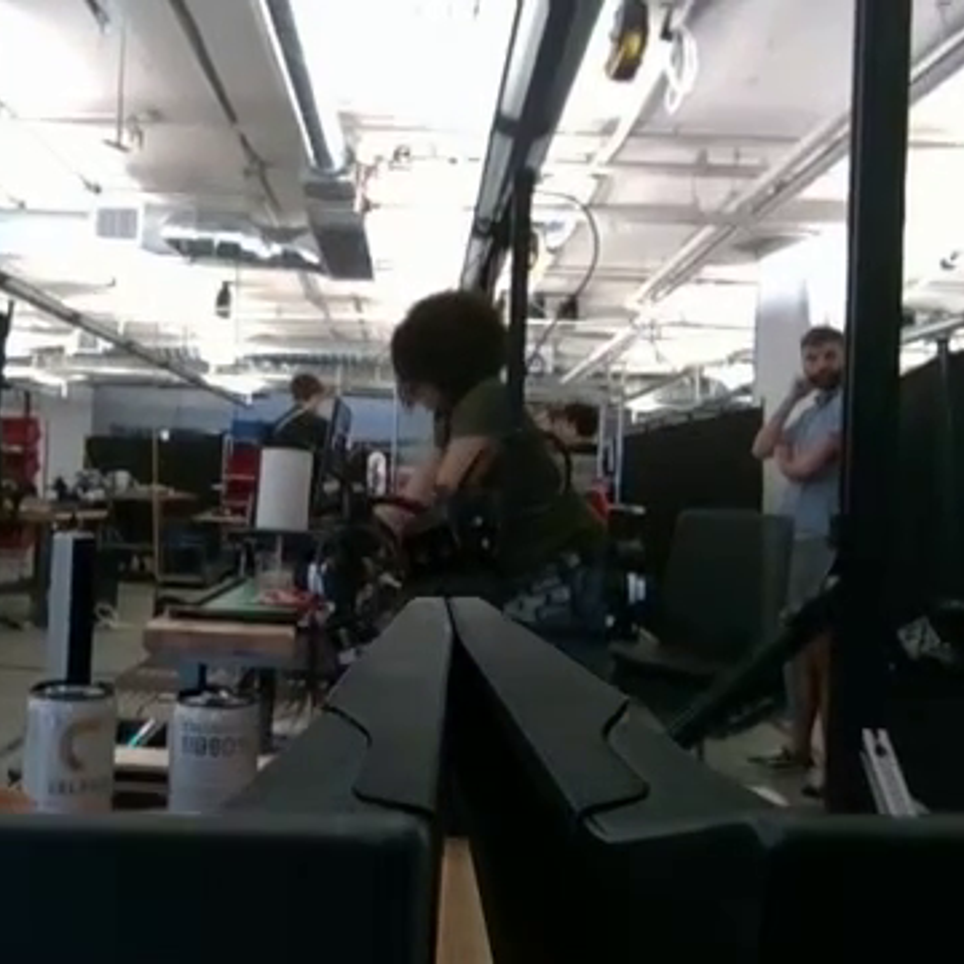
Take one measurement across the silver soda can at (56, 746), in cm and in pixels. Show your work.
Actual size ≈ 5.6 cm
Edge pixels: (24, 745), (115, 750)
Apparent size = √((115 − 24)² + (750 − 745)²) = 91 px
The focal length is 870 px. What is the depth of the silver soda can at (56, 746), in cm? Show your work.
Depth = focal length × actual size ÷ apparent size = 870 × 5.6 ÷ 91 = 53.5 cm
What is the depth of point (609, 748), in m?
0.067
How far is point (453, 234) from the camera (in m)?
5.108
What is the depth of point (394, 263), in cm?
532.1
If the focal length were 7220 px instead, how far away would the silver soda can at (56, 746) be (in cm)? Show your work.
Depth = focal length × actual size ÷ apparent size = 7220 × 5.6 ÷ 91 = 444.3 cm
